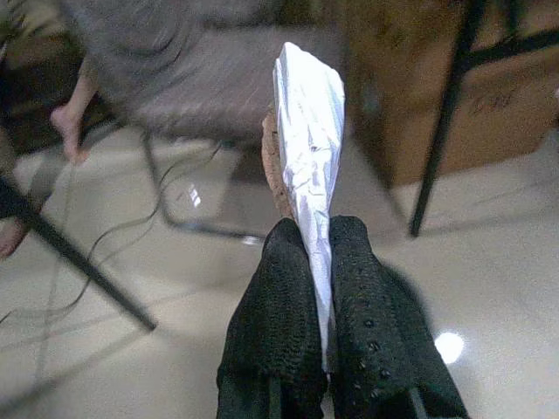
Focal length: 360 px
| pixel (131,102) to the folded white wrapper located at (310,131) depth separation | 62.2 centimeters |
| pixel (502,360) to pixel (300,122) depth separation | 65.0 centimeters |
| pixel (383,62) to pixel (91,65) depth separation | 23.4 centimeters |
